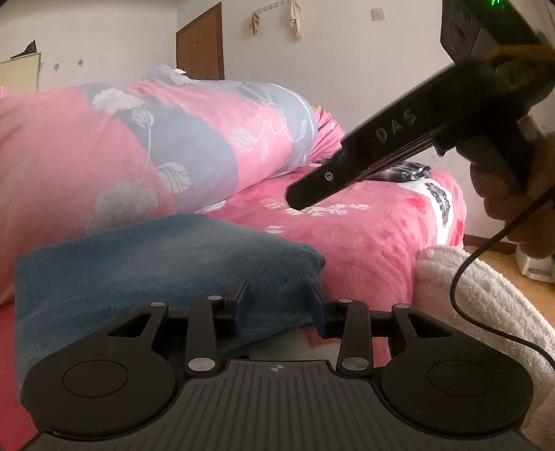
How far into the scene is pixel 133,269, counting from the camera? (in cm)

~16.4 centimeters

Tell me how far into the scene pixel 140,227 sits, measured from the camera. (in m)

~0.223 meters

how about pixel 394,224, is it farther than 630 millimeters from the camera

Nope

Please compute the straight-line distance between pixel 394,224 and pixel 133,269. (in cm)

~29.6 centimeters

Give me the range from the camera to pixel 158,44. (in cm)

~178.5 centimeters

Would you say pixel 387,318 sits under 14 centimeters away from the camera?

Yep

